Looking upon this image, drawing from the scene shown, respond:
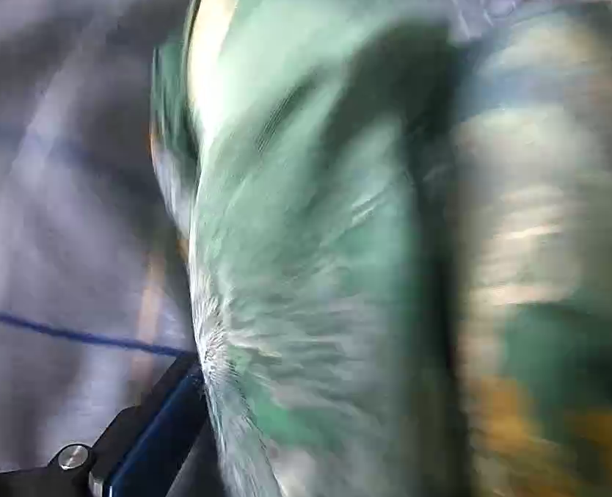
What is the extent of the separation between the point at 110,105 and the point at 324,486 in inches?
4.78

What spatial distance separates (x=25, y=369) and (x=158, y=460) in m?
0.044

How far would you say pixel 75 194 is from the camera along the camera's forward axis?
117 mm

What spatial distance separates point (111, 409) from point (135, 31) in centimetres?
12.0

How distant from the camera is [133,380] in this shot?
11.0 cm

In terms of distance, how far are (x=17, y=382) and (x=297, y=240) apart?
0.262 feet

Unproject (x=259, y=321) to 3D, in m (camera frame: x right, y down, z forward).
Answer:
(-0.010, 0.016, 0.098)

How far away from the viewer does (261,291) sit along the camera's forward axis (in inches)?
3.91

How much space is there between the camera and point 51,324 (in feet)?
0.342

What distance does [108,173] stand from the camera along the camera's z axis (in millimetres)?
125

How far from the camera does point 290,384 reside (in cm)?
9.1

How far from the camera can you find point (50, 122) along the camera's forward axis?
0.117 metres

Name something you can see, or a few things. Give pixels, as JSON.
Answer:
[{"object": "folded green garment", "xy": [370, 305]}]

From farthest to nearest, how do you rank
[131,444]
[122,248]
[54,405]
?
1. [122,248]
2. [54,405]
3. [131,444]

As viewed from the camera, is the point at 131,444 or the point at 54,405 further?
the point at 54,405

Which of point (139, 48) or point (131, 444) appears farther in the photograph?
point (139, 48)

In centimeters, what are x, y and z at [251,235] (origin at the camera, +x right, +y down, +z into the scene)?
(-1.2, -0.3, 10.3)

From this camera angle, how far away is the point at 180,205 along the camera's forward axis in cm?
13.1
